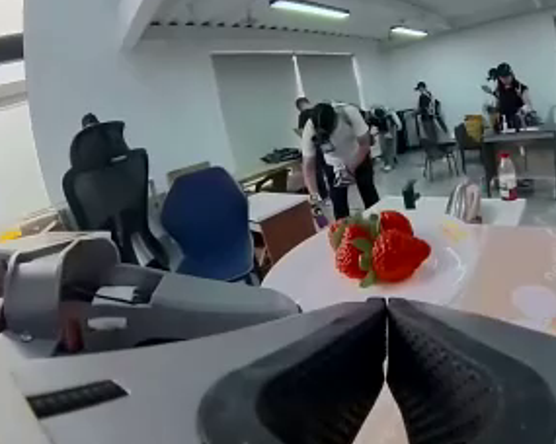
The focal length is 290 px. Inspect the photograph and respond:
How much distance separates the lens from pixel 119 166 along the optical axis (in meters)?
1.41

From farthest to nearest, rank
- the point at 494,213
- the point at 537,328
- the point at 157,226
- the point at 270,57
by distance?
the point at 270,57, the point at 157,226, the point at 494,213, the point at 537,328

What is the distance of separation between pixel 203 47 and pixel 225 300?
457.4 centimetres

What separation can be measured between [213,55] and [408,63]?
3.35 m

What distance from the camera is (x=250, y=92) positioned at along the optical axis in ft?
14.26

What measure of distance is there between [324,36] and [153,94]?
2926 millimetres

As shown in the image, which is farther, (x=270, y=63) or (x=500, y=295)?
(x=270, y=63)

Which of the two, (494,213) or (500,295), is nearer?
(500,295)

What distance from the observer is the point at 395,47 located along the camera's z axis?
14.398 feet

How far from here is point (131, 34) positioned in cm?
300.3

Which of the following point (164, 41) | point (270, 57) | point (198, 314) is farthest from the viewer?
point (270, 57)

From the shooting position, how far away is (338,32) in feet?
14.22

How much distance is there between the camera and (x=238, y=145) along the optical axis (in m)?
4.44

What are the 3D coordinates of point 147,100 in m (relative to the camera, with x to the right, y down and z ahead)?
(-1.763, -1.466, 3.708)

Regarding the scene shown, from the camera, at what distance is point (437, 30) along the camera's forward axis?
379.2 centimetres

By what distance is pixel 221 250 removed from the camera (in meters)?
1.56

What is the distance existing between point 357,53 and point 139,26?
11.907 ft

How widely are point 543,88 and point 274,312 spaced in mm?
5694

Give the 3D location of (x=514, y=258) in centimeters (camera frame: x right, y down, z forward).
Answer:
(39.1, 8.3, 40.1)

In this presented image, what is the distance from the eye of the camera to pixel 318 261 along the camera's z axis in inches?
8.96

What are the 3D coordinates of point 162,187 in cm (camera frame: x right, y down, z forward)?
(-152.2, -40.5, 402.4)

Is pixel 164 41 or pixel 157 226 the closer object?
pixel 157 226

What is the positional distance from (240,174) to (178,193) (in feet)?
9.11
